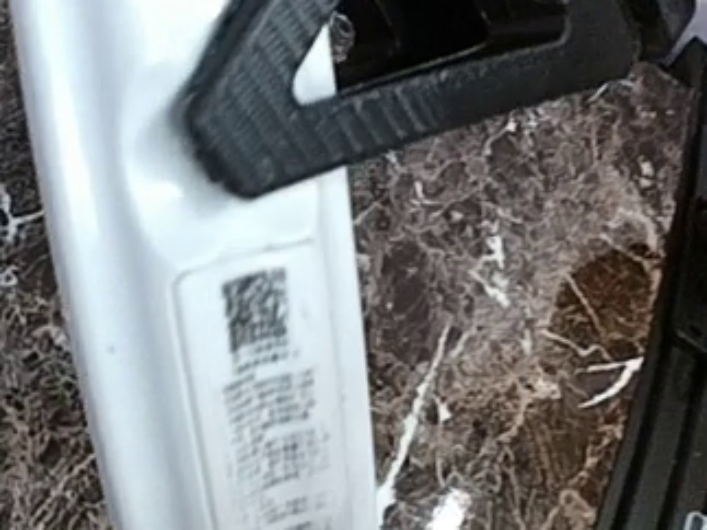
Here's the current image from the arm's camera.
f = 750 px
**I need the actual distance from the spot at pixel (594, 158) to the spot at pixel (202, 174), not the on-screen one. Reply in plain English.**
Straight line: 42.8 cm.

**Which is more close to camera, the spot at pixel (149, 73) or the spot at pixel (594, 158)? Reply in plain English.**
I'd say the spot at pixel (149, 73).

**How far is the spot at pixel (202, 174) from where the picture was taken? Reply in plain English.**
It's about 10.2 cm away.

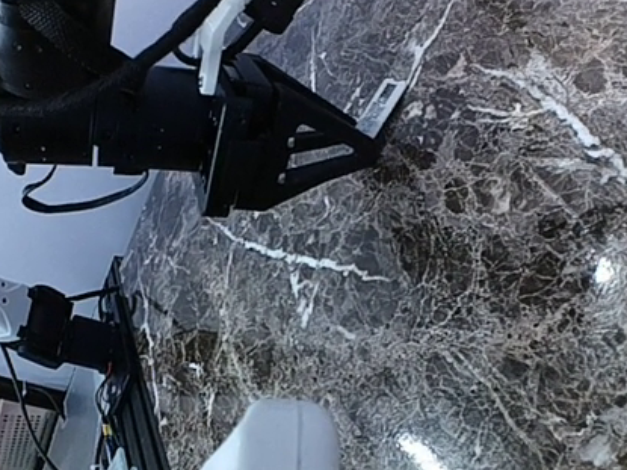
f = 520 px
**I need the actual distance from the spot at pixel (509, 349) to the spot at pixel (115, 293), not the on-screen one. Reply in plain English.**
Straight line: 61.7 cm.

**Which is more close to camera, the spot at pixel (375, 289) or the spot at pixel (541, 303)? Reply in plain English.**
I'd say the spot at pixel (541, 303).

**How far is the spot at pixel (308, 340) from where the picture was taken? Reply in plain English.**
It's about 29.9 cm away.

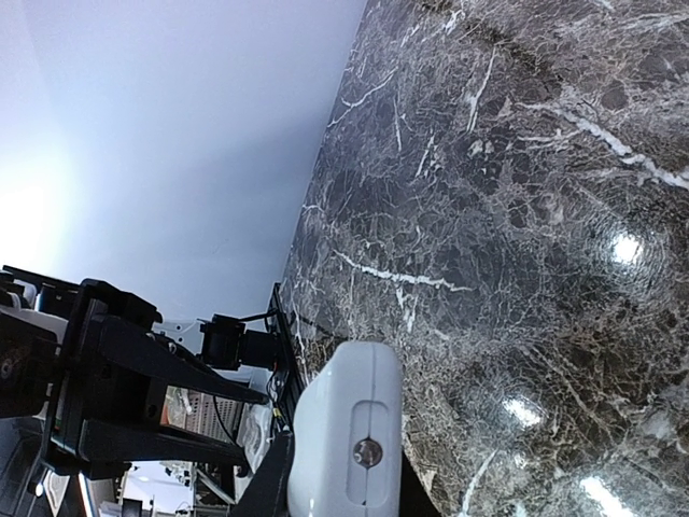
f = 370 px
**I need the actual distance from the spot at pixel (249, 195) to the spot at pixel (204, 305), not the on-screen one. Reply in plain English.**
Straight line: 26.3 cm.

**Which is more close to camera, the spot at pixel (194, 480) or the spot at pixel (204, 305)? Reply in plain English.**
I'd say the spot at pixel (204, 305).

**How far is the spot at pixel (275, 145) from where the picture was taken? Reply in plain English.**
It's about 69.9 cm away.

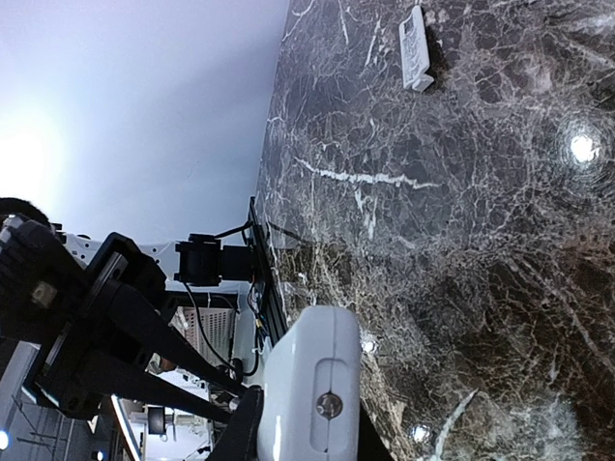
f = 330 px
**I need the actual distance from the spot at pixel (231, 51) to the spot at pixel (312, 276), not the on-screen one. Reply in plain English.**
Straight line: 50.1 cm.

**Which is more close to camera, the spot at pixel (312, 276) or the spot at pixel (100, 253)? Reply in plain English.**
I'd say the spot at pixel (100, 253).

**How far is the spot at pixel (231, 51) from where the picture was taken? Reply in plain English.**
It's about 58.0 cm away.

